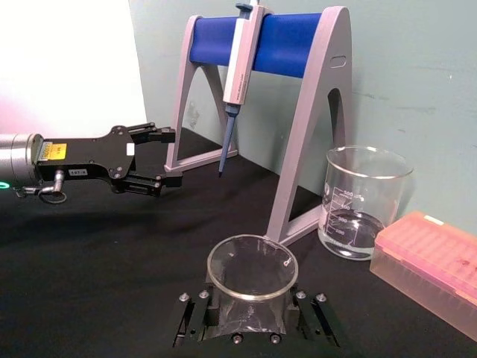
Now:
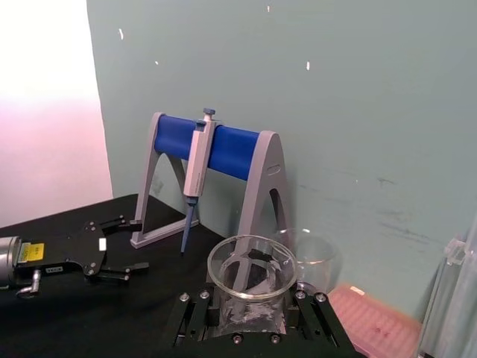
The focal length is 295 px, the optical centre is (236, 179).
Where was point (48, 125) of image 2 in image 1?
[81, 54]
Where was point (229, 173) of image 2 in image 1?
[279, 72]
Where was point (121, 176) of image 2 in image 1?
[156, 111]
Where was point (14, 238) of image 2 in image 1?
[33, 134]
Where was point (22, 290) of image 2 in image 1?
[44, 189]
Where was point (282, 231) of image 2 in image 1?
[340, 149]
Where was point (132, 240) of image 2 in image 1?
[166, 166]
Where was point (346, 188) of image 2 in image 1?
[432, 90]
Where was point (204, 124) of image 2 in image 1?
[250, 9]
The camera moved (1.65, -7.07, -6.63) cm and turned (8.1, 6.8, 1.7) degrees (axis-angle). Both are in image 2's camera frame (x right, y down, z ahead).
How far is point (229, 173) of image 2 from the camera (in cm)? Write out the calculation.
Match in image 1: (279, 72)
Lens distortion: small
With the camera's turn undone = (279, 72) rotated by (-8.1, -6.8, -1.7) degrees = (240, 117)
Disparity in y = 117 - 173 = -56 px
Pixels from centre = 117 - 179 = -62 px
Depth = (focal length · move down - pixels from centre · move ahead) / disparity = (295 · (-7.07) - (-62) · (-6.63)) / (-56) = (-2085.65 - 411.06) / (-56) = -2496.71 / (-56) = 44.6 cm
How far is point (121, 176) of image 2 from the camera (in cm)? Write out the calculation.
Match in image 1: (156, 111)
Lens distortion: small
With the camera's turn undone = (156, 111) rotated by (-8.1, -6.8, -1.7) degrees = (118, 155)
Disparity in y = 155 - 176 = -21 px
Pixels from centre = 155 - 179 = -24 px
Depth = (focal length · move down - pixels from centre · move ahead) / disparity = (295 · (-7.07) - (-24) · (-6.63)) / (-21) = (-2085.65 - 159.12) / (-21) = -2244.77 / (-21) = 106.9 cm
